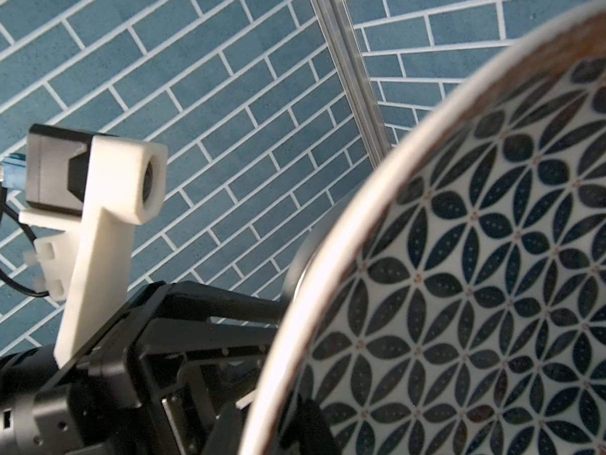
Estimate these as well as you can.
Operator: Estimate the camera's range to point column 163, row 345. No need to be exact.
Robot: 13 centimeters
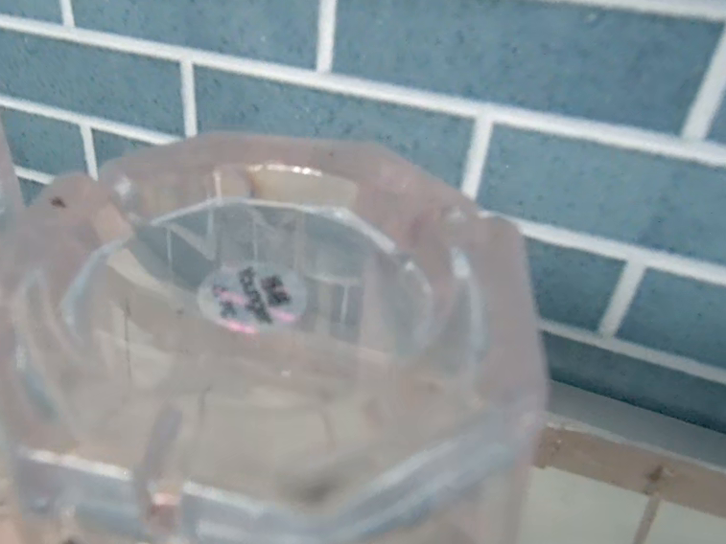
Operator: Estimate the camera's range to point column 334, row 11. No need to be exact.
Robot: 24 centimeters
